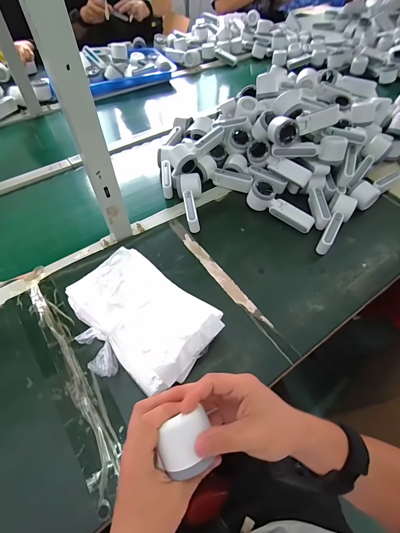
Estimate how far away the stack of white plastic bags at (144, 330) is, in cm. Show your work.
Edge pixels: (90, 272), (185, 380)
Real span ≈ 25.0 cm
Span in pixels = √((185 − 90)² + (380 − 272)²) = 144 px
Focal length ≈ 270 px
Depth = focal length × real span / span in pixels = 270 × 25.0 / 144 = 46.9 cm
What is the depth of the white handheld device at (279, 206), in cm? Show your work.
Edge pixels: (248, 192), (314, 223)
Real span ≈ 17.0 cm
Span in pixels = √((314 − 248)² + (223 − 192)²) = 73 px
Depth = focal length × real span / span in pixels = 270 × 17.0 / 73 = 62.9 cm
